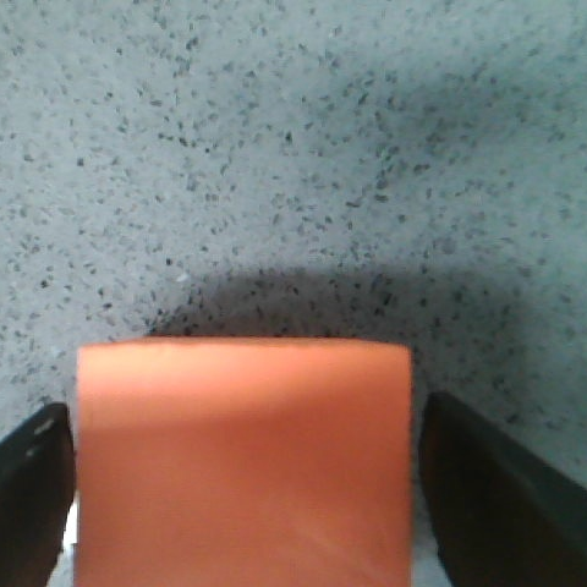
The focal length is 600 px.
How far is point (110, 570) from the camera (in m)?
0.105
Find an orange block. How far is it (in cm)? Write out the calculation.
Position in the image: (245, 461)
Edges: (77, 462), (409, 462)
Apparent size = 409 − 77 = 332 px
Real size ≈ 5.8 cm
Distance = focal length × real size ÷ apparent size = 600 × 5.8 ÷ 332 = 10.5 cm
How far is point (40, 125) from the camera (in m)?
0.176
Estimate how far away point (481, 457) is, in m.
0.090
